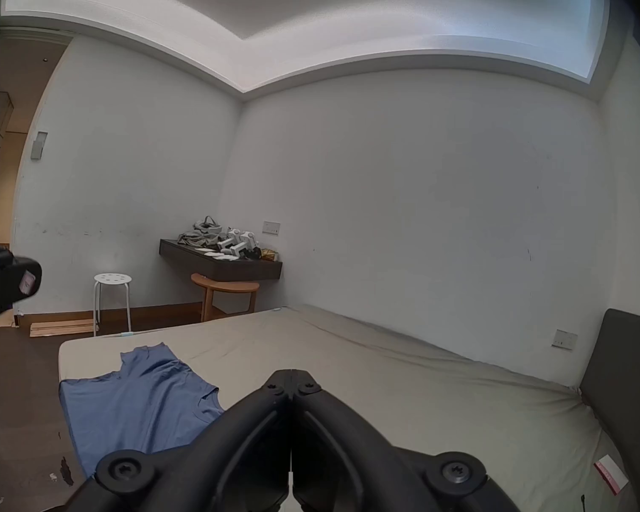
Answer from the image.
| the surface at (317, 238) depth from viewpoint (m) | 1.70 |
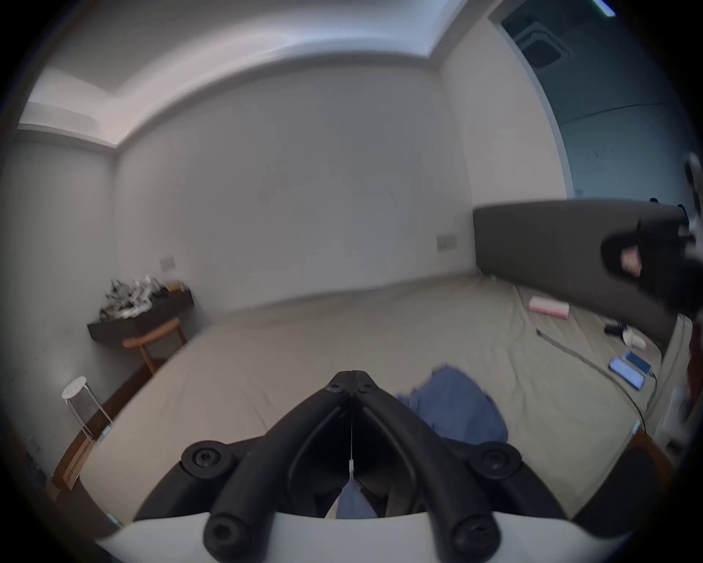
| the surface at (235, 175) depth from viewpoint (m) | 1.18 |
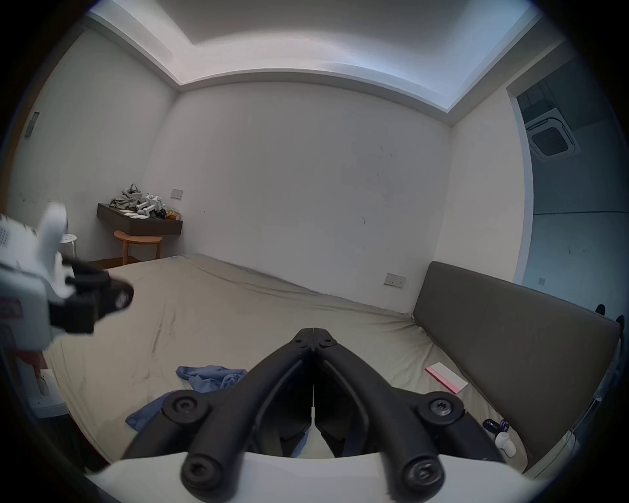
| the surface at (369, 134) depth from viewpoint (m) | 1.32 |
